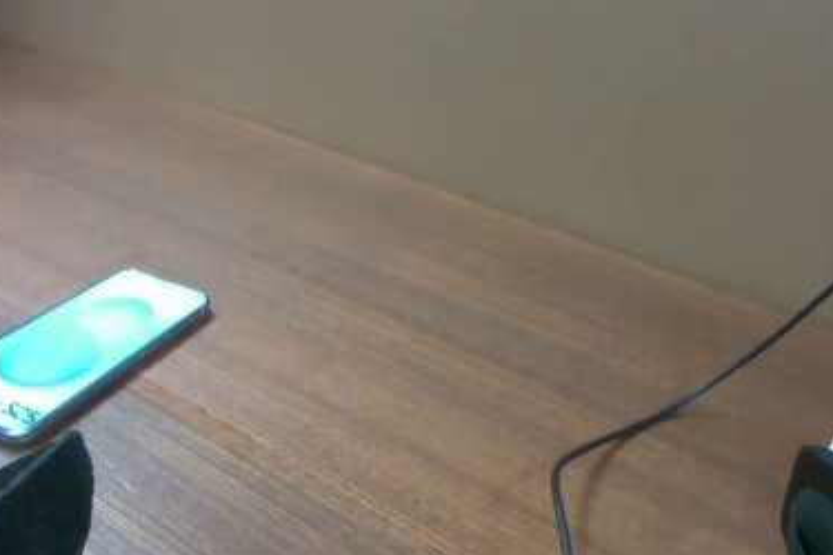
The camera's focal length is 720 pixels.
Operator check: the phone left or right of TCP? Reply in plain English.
To reach the phone, the hand has to go left.
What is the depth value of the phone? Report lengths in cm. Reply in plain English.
Relative to the camera, the phone sits at a depth of 35.4cm.
